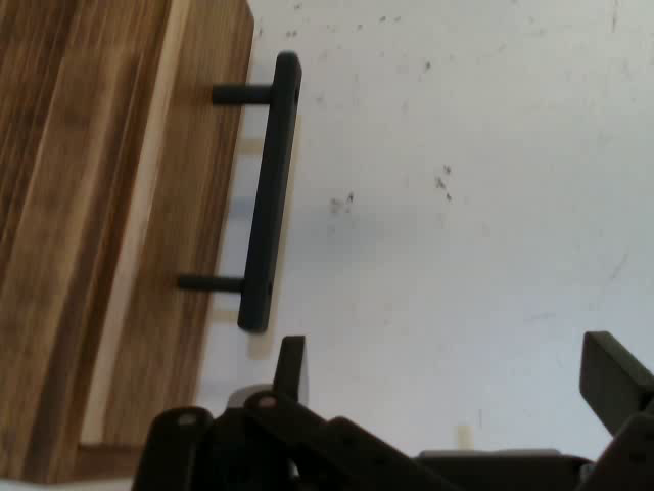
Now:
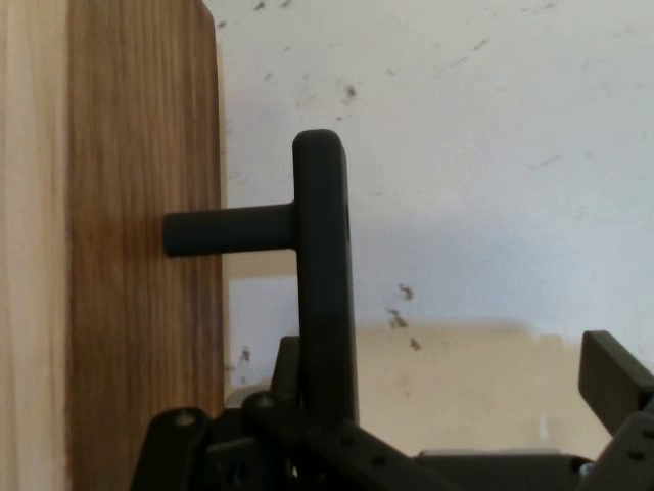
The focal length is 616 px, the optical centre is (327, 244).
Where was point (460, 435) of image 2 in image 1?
[468, 245]
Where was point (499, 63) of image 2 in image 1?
[512, 58]
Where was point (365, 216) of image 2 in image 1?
[429, 129]
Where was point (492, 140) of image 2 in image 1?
[504, 96]
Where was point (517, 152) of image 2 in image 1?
[517, 103]
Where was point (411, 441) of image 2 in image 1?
[440, 247]
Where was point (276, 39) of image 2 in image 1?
[390, 36]
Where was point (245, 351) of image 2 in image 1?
[351, 195]
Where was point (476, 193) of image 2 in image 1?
[492, 122]
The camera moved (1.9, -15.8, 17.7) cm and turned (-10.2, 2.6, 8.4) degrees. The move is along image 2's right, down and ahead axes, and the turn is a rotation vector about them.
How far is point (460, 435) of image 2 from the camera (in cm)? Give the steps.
In image 1: (468, 245)
Lens distortion: small
With the camera's turn undone = (468, 245) rotated by (10.2, -2.6, -8.4) degrees = (432, 116)
Shift in y = 116 - 435 = -319 px
Pixels from centre = 116 - 244 = -128 px
Depth = (focal length * move down - pixels from centre * move ahead) / shift = (616 * (-15.8) - (-128) * 17.7) / (-319) = (-9732.8 - (-2265.6)) / (-319) = -7467.2 / (-319) = 23.4 cm
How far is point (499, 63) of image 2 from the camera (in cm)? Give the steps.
In image 1: (512, 58)
Lens distortion: small
With the camera's turn undone = (512, 58) rotated by (10.2, -2.6, -8.4) degrees = (456, -92)
Shift in y = -92 - 63 = -155 px
Pixels from centre = -92 - 244 = -336 px
Depth = (focal length * move down - pixels from centre * move ahead) / shift = (616 * (-15.8) - (-336) * 17.7) / (-155) = (-9732.8 - (-5947.2)) / (-155) = -3785.6 / (-155) = 24.4 cm
